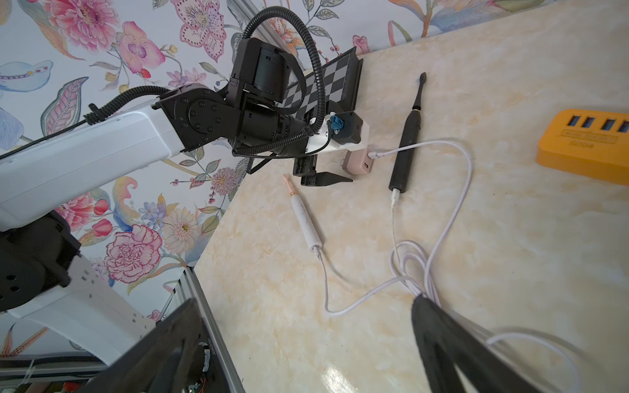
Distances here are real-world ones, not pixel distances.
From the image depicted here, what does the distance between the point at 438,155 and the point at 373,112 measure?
17.2 centimetres

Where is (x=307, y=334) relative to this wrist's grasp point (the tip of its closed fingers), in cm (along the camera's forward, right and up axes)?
(25.0, -0.1, -16.3)

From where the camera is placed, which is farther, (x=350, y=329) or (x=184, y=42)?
(x=184, y=42)

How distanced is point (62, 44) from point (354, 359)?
2.591 feet

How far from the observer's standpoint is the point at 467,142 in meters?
0.307

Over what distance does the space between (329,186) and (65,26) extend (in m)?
0.645

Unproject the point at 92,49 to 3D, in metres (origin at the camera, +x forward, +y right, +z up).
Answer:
(0.498, -0.488, 0.293)

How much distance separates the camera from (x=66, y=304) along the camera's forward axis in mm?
255

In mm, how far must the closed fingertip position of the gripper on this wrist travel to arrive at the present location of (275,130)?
228

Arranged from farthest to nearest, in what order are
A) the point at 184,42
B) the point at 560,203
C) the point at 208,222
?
1. the point at 208,222
2. the point at 184,42
3. the point at 560,203

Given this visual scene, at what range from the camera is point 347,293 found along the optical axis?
0.329 meters

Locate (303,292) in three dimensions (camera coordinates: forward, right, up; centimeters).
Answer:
(38.1, -0.6, -16.8)

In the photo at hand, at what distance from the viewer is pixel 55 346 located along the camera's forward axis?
1.815 ft

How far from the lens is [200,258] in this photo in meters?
0.672

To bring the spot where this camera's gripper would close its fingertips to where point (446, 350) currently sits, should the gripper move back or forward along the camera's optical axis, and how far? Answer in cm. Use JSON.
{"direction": "back", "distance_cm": 1.7}

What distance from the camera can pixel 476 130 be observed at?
0.307m

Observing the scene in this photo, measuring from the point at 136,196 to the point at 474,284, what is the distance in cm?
74.6

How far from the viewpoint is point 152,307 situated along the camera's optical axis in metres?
0.678

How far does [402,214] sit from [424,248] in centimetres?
5.5

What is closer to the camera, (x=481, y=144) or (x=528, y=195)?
(x=528, y=195)

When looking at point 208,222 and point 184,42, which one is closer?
point 184,42

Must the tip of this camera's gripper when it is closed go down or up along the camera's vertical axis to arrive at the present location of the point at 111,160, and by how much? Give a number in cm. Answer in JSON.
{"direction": "up", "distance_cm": 7.6}

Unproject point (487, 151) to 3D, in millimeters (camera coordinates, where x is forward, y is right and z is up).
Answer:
(286, 235, 45)

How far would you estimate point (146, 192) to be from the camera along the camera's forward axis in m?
0.613

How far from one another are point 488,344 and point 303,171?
281mm

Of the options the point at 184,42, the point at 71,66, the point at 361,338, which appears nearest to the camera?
the point at 361,338

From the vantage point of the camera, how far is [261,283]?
0.458 metres
